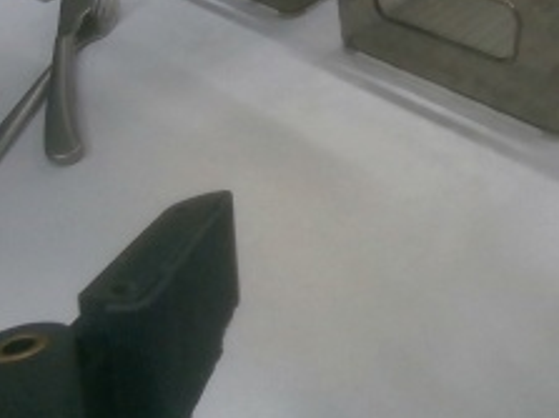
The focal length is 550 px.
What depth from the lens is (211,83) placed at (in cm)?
32.2

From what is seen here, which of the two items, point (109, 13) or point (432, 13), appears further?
point (109, 13)

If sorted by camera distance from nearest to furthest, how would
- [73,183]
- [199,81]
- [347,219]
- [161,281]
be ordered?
[161,281] < [347,219] < [73,183] < [199,81]

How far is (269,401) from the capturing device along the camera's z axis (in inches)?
7.49

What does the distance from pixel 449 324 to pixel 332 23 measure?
224 mm

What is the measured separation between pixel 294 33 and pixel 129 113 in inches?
4.42

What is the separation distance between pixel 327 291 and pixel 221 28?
218 mm

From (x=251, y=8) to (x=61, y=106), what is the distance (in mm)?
141

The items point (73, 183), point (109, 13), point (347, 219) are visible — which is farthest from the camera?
point (109, 13)

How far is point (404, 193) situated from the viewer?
0.788ft

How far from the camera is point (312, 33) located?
1.120 ft

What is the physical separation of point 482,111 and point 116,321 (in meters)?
0.243

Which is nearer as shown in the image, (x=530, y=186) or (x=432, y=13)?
(x=530, y=186)

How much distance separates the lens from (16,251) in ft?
0.853

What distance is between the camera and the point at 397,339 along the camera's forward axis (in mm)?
195

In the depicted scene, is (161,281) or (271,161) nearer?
(161,281)

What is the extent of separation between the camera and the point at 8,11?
421 mm

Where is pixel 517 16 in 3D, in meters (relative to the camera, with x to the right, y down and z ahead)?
(0.101, -0.082, 0.216)

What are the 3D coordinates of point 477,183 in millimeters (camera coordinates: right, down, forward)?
(89, -11, 236)

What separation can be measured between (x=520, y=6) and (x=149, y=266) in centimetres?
20.3

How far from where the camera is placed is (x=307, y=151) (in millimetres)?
270

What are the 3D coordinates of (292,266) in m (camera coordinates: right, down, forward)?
(0.006, 0.023, 0.226)

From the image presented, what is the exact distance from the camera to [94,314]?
0.070 metres
